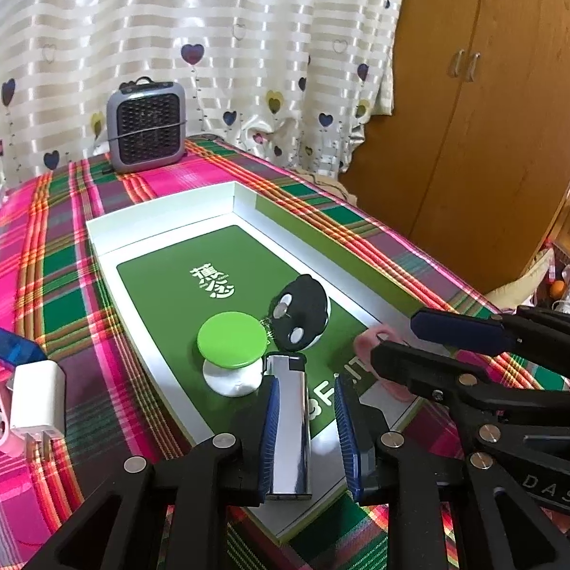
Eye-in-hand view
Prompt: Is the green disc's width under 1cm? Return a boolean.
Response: False

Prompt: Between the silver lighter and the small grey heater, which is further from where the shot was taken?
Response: small grey heater

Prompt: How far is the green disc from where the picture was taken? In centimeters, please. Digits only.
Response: 13.5

